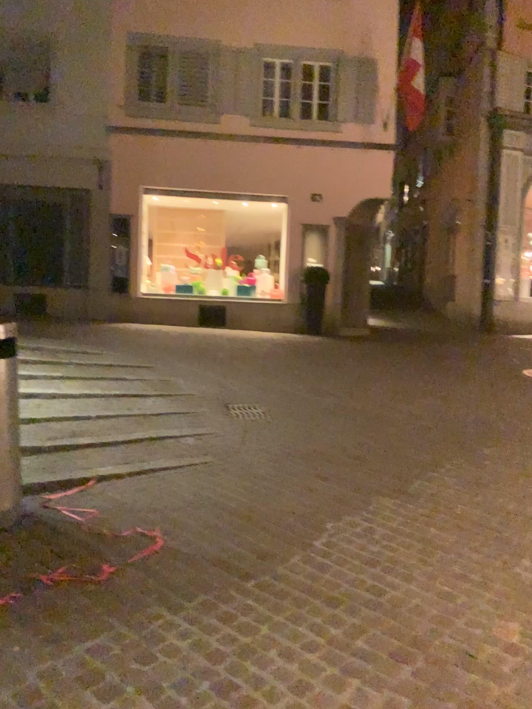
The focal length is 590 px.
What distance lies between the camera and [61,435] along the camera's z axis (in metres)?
4.76

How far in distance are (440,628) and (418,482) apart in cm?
170

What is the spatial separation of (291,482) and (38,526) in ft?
5.51

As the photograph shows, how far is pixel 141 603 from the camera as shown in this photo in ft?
8.93

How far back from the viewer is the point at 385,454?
475cm

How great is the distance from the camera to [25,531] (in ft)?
11.1

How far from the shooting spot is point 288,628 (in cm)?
253

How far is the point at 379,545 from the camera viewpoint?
10.7ft

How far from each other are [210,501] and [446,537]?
4.82 ft

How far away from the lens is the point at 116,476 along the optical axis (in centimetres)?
420

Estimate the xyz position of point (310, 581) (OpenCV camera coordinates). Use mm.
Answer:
(224, 1156, 2904)

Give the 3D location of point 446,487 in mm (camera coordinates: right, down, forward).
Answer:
(1254, 974, 4086)

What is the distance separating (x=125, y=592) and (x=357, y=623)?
3.61 ft

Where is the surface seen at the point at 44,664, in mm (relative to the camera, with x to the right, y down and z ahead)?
(-870, 1255, 2328)

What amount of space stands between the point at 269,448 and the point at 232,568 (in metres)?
1.84

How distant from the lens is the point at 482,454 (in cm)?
470

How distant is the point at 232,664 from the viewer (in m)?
2.31
